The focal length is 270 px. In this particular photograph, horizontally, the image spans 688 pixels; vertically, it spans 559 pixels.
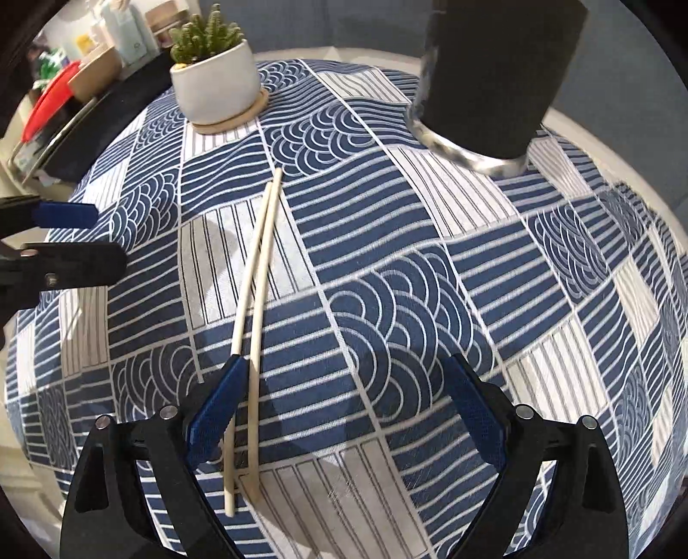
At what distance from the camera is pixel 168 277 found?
0.443ft

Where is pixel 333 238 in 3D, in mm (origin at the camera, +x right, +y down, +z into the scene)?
(-5, -26, 143)

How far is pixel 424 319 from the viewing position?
12.5cm

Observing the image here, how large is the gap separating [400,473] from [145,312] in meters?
0.165

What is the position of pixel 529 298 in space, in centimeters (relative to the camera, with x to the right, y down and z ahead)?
(10.9, 0.7, 12.8)

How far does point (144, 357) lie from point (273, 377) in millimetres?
83

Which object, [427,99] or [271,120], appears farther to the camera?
[271,120]

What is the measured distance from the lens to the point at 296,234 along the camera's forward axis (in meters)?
0.144

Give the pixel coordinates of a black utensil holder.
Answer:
(495, 78)

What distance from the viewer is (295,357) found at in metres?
0.119

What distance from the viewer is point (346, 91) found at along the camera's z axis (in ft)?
0.658

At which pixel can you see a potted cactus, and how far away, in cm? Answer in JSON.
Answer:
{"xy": [215, 78], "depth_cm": 14.0}

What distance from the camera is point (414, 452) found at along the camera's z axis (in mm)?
101

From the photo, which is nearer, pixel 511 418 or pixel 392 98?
pixel 511 418

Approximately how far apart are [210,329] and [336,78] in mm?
262

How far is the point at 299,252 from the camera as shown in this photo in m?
0.140

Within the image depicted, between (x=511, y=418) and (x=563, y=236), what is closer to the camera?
(x=511, y=418)

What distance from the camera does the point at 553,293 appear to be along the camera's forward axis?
0.422ft
